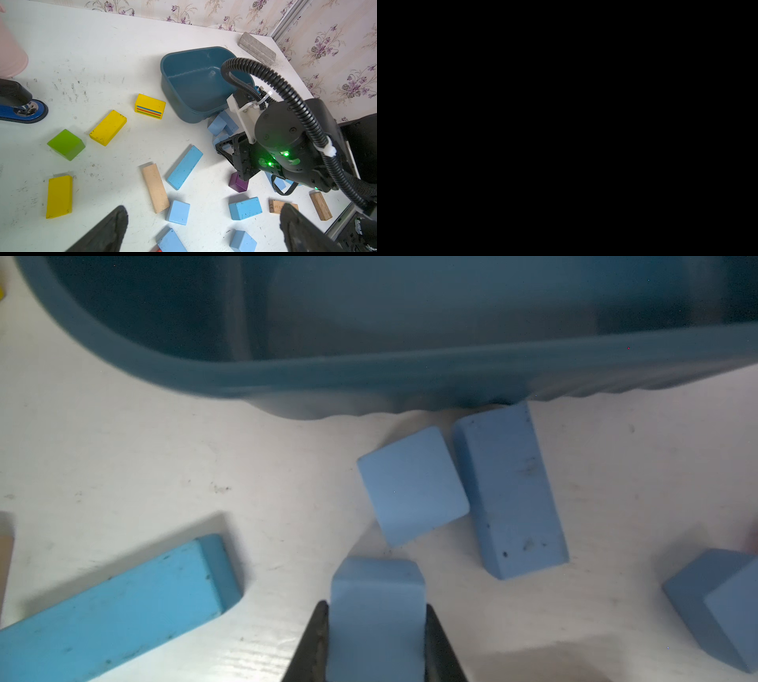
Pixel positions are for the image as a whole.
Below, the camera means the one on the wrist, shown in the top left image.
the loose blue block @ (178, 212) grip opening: 3.3 centimetres.
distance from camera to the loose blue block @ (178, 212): 25.5 centimetres.
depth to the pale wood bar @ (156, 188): 27.0 centimetres.
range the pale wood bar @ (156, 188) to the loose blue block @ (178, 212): 5.5 centimetres.
